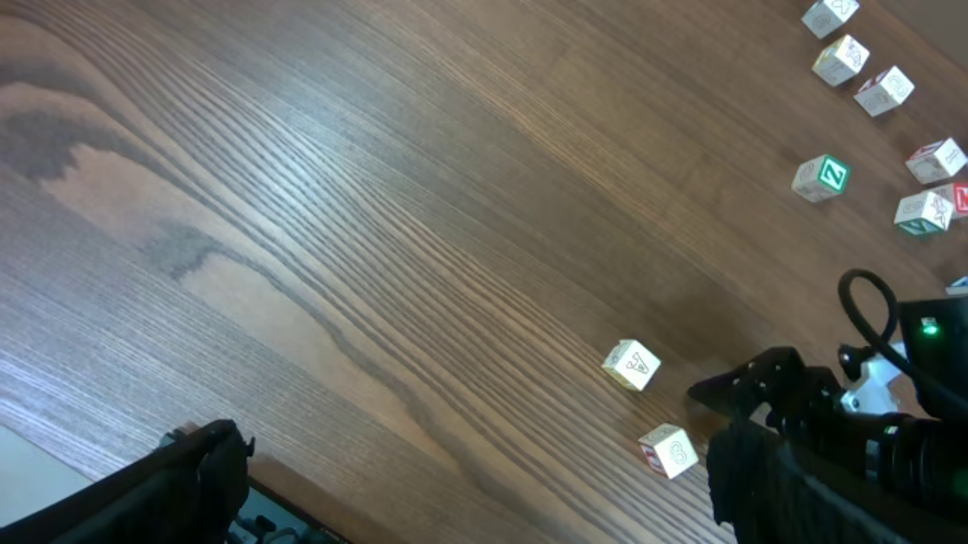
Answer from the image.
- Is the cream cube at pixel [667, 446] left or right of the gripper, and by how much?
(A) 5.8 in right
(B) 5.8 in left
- A
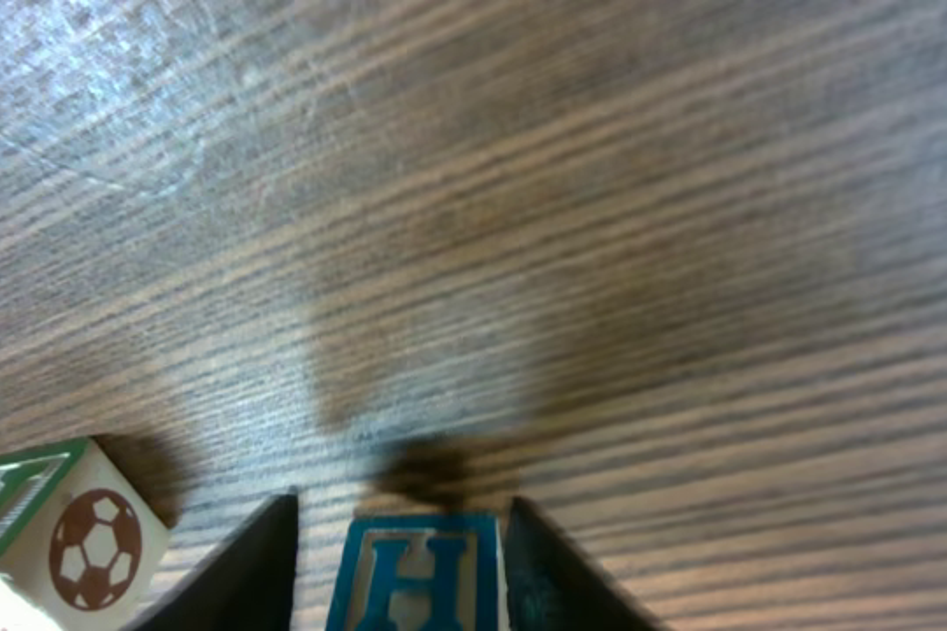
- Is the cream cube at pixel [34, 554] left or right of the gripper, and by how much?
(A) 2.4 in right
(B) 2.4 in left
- B
